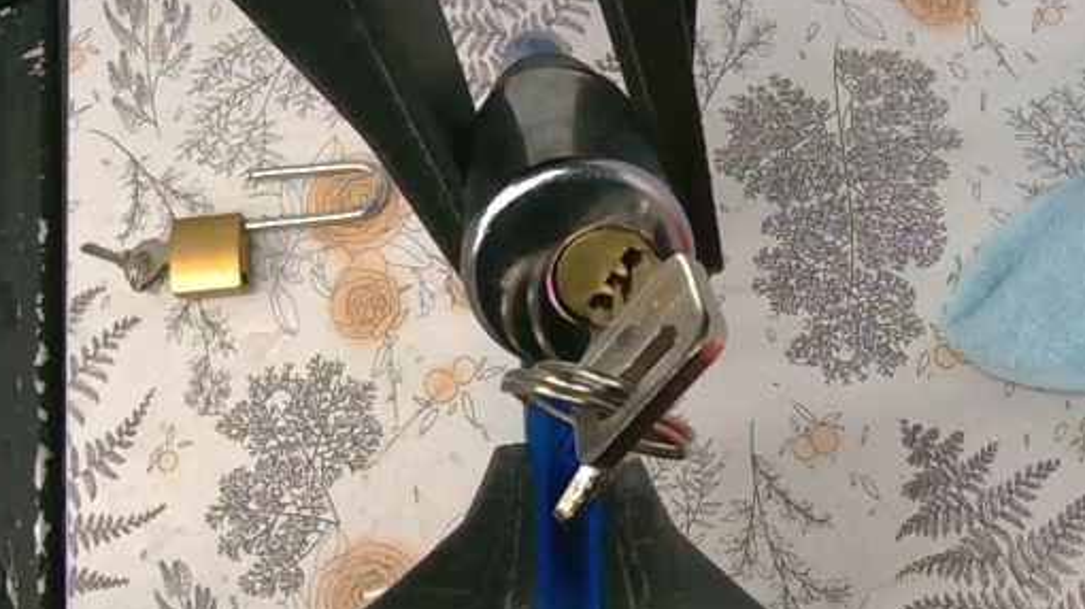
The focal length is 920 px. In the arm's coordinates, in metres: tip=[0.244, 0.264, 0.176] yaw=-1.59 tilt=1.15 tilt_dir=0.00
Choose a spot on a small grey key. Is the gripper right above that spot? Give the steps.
Small grey key: at (656, 348)
Going straight down, the gripper lands at: (576, 472)
Error right in the picture ≈ 0.012 m
Error up in the picture ≈ 0.001 m
Picture right, in the arm's axes = (cos(yaw), sin(yaw)) = (cos(-1.59), sin(-1.59)) = (-0.019, -1.000)
Picture up, in the arm's axes = (-sin(yaw), cos(yaw)) = (1.000, -0.019)
Move = error right × picture right + error up × picture up = 0.012 × (-0.019, -1.000) + 0.001 × (1.000, -0.019) = (0.001, -0.012) m
New position = tip + move = (0.244, 0.264) + (0.001, -0.012) = (0.245, 0.252) m
Distance to move = √(0.001² + (-0.012)²) = 0.012 m
Lined up (within 0.02 m)? 0.012 < 0.02, so yes
